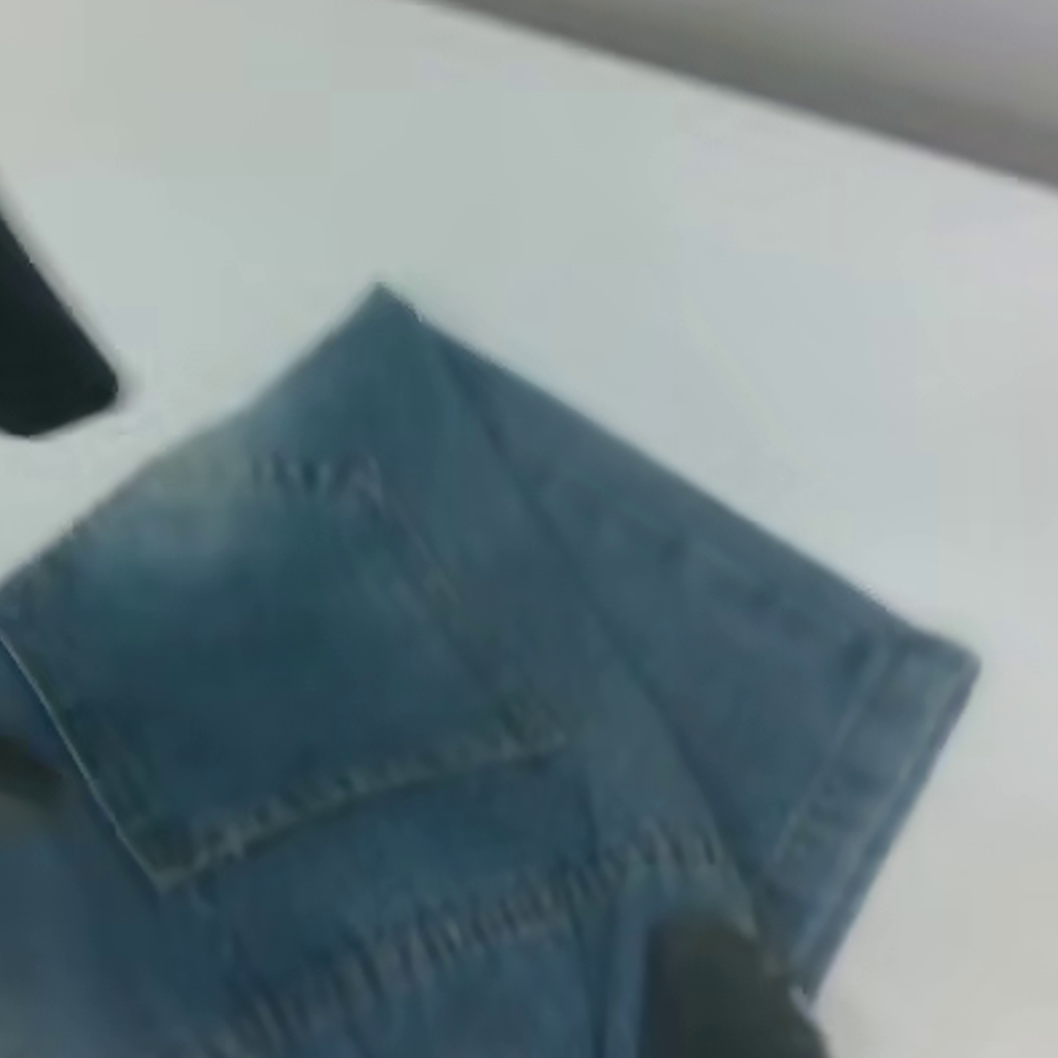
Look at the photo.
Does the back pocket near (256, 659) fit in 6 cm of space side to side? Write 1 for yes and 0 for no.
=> 0
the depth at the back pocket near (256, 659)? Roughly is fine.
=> ~0.48 m
